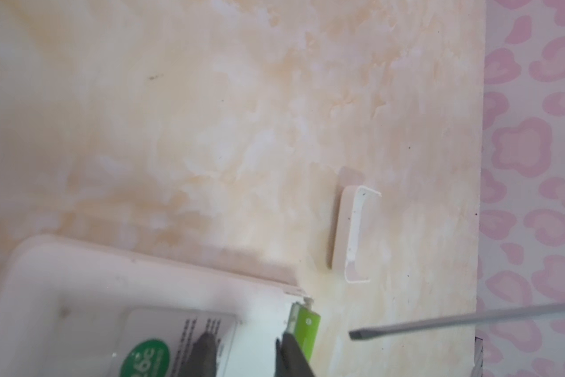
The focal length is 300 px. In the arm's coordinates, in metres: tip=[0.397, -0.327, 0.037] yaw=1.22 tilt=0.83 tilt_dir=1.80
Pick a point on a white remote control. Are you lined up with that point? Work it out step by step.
White remote control: pixel (137, 328)
Going straight down, the gripper lands at: (219, 338)
Error right in the image ≈ -0.029 m
Error up in the image ≈ 0.014 m
Image right, in the arm's axes = (cos(yaw), sin(yaw)) = (cos(1.22), sin(1.22)) = (0.344, 0.939)
Image up, in the arm's axes = (-sin(yaw), cos(yaw)) = (-0.939, 0.344)
Move = error right × image right + error up × image up = -0.029 × (0.344, 0.939) + 0.014 × (-0.939, 0.344) = (-0.023, -0.022) m
Target = tip + move = (0.397, -0.327) + (-0.023, -0.022) = (0.374, -0.349) m
Length of the move = √((-0.023)² + (-0.022)²) = 0.032 m
Lined up (within 0.02 m)? 0.032 ≥ 0.02, so no
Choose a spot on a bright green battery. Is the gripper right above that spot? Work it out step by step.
Bright green battery: pixel (307, 330)
Going straight down, the gripper lands at: (219, 338)
Error right in the image ≈ 0.052 m
Error up in the image ≈ -0.016 m, ignoring height (the point only appears above the landing spot because of the viewpoint)
Image right, in the arm's axes = (cos(yaw), sin(yaw)) = (cos(1.22), sin(1.22)) = (0.344, 0.939)
Image up, in the arm's axes = (-sin(yaw), cos(yaw)) = (-0.939, 0.344)
Move = error right × image right + error up × image up = 0.052 × (0.344, 0.939) + (-0.016) × (-0.939, 0.344) = (0.033, 0.043) m
Target = tip + move = (0.397, -0.327) + (0.033, 0.043) = (0.430, -0.284) m
Length of the move = √(0.033² + 0.043²) = 0.054 m
Lined up (within 0.02 m)? 0.054 ≥ 0.02, so no
